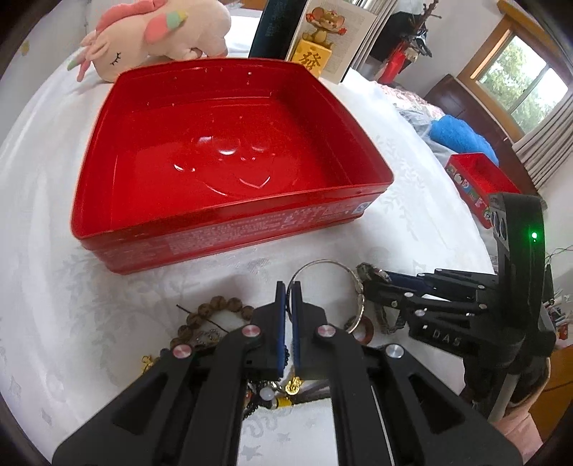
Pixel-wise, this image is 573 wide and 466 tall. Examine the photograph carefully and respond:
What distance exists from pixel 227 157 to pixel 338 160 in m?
0.124

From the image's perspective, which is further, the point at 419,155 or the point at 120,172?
the point at 419,155

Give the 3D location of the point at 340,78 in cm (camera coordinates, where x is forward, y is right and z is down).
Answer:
(39.9, 12.0, -35.9)

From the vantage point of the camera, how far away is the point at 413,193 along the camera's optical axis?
291 mm

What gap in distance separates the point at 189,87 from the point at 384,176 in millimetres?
261

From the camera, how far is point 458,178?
468 millimetres

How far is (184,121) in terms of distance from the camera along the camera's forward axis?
223 millimetres

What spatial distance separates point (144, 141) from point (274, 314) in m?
0.234

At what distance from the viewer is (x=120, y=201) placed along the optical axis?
15.8 cm

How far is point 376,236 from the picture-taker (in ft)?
0.747

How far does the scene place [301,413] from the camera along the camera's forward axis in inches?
5.11

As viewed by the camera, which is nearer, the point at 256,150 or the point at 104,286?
the point at 104,286

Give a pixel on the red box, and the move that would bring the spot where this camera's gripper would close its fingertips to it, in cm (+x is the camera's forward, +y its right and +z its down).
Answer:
(229,172), offset (7.7, -5.7, -9.7)

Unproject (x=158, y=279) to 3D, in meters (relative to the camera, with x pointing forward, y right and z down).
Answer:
(0.146, -0.099, 0.034)

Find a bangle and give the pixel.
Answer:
(324, 267)

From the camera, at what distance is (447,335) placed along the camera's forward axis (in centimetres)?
9.4

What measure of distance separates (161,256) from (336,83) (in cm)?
49.8

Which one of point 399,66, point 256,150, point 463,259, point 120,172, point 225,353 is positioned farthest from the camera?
point 399,66

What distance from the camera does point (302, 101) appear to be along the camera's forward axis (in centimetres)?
26.3
